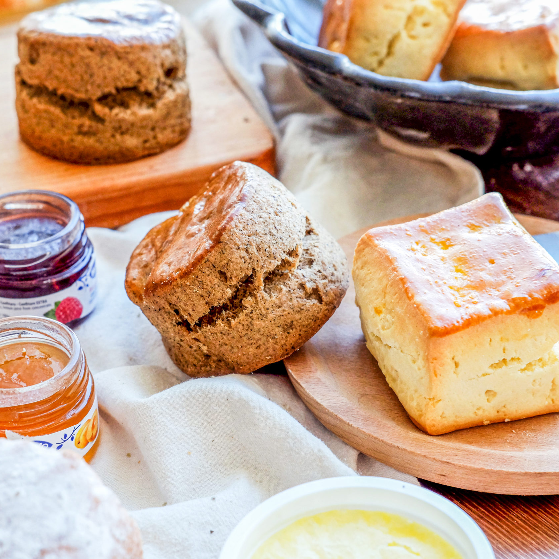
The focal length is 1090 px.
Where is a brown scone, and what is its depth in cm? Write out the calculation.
Location: (237, 275)
Edges: (152, 322), (322, 228)
Size in pixels = √((322 − 152)² + (322 − 228)²) = 194 px
True size ≈ 6.0 cm
Distance = focal length × true size ÷ size in pixels = 1090 × 6.0 ÷ 194 = 33.7 cm
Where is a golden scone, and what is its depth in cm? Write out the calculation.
Location: (467, 318)
Edges: (383, 227), (554, 410)
Size in pixels = √((554 − 383)² + (410 − 227)²) = 250 px
True size ≈ 7.5 cm
Distance = focal length × true size ÷ size in pixels = 1090 × 7.5 ÷ 250 = 32.7 cm
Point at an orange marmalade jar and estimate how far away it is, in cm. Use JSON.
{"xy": [25, 384], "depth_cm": 32.8}
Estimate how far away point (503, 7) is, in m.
0.426
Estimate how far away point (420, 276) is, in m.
0.329
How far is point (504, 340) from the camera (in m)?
0.321
